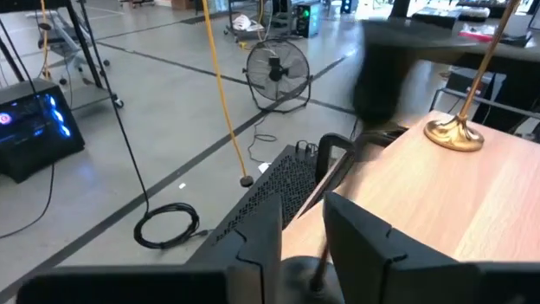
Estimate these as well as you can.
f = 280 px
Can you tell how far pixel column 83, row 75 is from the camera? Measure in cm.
306.8
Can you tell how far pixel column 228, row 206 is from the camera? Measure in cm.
163.9
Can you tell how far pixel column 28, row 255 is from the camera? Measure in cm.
137.6
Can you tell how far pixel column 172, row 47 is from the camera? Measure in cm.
421.6
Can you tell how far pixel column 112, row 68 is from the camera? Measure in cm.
353.4
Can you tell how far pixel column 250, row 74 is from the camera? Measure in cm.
260.5
